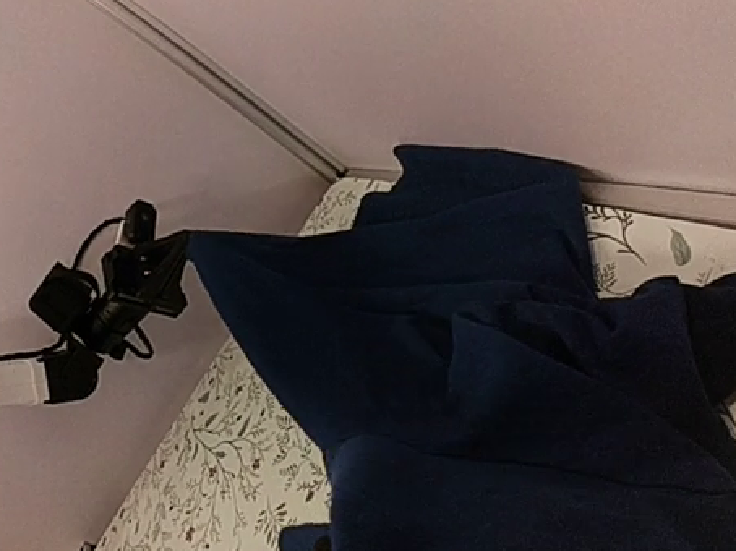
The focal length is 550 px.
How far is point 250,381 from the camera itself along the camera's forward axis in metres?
0.628

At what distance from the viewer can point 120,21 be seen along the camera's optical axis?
0.653 metres

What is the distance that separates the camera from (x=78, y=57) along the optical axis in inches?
25.17

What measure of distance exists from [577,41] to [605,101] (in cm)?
5.0

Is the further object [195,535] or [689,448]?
[195,535]

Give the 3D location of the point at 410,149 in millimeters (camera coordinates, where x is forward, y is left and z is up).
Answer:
(571, -46, 132)

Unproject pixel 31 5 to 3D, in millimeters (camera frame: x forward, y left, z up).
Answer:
(592, 453, 369)

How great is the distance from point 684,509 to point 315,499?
12.24 inches

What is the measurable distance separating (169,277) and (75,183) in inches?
9.16

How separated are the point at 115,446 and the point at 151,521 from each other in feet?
0.550

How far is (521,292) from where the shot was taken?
13.45 inches

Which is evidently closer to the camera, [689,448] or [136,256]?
[689,448]

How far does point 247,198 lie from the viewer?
788 millimetres

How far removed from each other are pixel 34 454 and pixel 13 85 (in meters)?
0.534

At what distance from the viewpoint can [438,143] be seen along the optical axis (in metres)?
0.530

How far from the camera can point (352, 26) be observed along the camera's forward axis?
420 mm

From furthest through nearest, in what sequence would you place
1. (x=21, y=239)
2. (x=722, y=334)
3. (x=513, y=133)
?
1. (x=21, y=239)
2. (x=513, y=133)
3. (x=722, y=334)

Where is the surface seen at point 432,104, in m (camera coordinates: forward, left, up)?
(0.465, -0.056, 0.149)

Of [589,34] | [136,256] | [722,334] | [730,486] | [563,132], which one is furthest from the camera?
[136,256]

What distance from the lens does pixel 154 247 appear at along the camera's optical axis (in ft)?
1.936

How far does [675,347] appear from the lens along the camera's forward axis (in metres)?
0.231

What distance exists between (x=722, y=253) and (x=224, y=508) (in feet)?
1.606

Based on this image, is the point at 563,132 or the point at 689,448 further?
the point at 563,132
